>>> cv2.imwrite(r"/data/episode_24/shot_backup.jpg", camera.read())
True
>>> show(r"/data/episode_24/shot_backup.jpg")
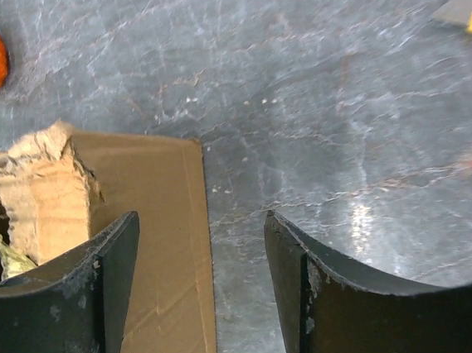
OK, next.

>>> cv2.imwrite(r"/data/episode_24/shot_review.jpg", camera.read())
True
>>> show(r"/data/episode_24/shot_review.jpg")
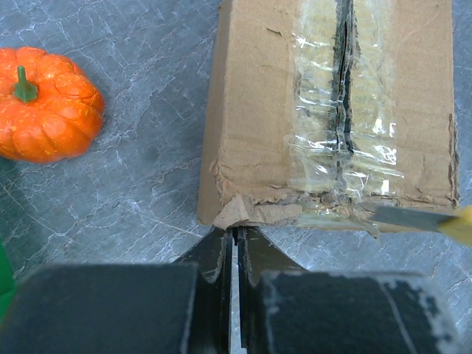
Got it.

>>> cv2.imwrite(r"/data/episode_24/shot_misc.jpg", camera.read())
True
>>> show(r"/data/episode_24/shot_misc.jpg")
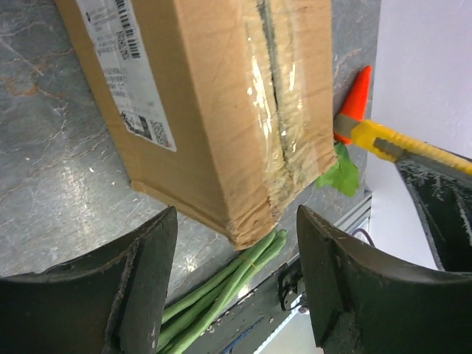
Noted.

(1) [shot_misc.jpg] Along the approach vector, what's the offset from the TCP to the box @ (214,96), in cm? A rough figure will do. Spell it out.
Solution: three centimetres
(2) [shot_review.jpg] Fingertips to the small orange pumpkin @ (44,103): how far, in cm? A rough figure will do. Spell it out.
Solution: fourteen centimetres
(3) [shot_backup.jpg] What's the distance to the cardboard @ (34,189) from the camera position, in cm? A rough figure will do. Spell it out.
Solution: fourteen centimetres
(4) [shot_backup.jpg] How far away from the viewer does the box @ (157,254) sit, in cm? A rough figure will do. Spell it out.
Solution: eighteen centimetres
